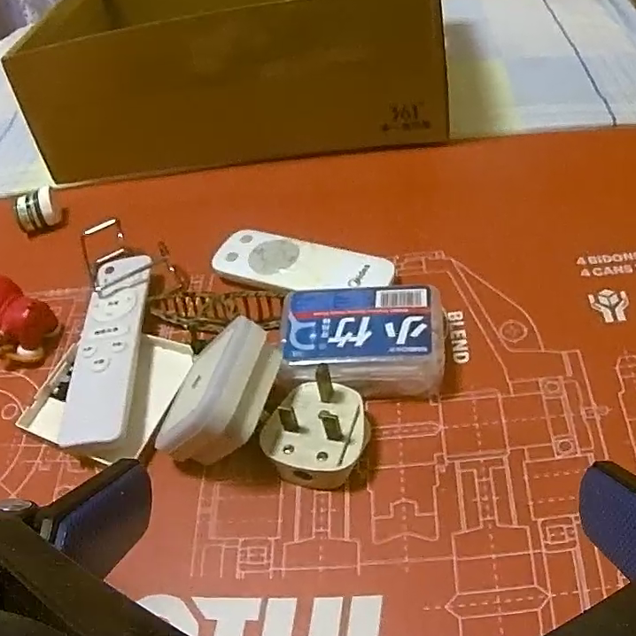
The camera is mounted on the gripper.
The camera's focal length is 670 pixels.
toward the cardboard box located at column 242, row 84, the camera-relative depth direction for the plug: farther
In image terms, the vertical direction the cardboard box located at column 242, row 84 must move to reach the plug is down.
